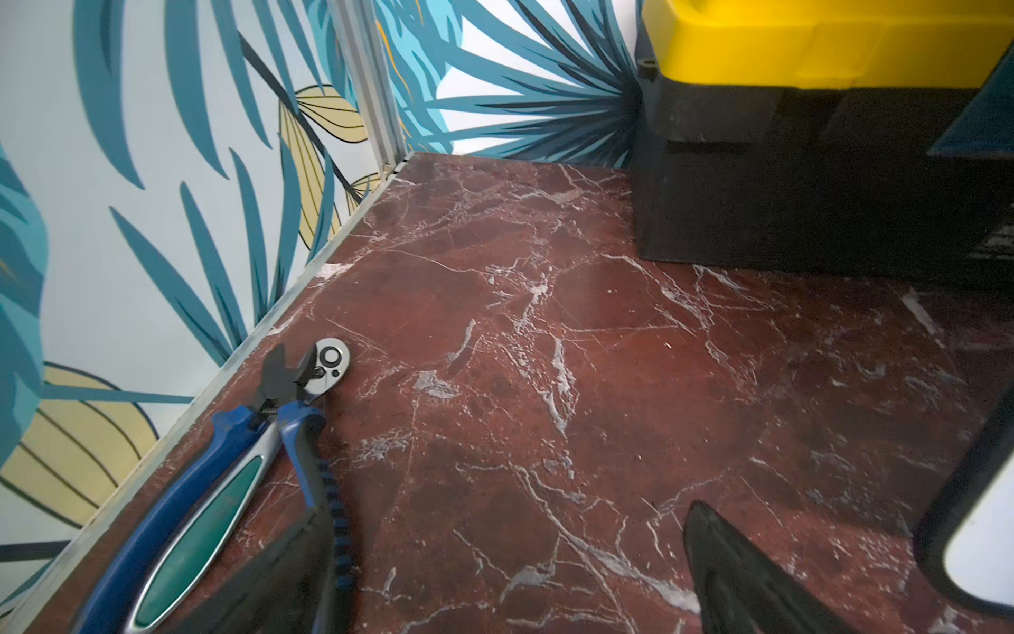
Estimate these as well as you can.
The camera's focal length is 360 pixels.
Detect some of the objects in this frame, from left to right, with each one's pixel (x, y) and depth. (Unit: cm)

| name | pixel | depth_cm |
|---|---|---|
| blue pliers | [166, 556] | 16.2 |
| black white plastic object | [332, 361] | 22.8 |
| black yellow toolbox | [781, 134] | 20.6 |

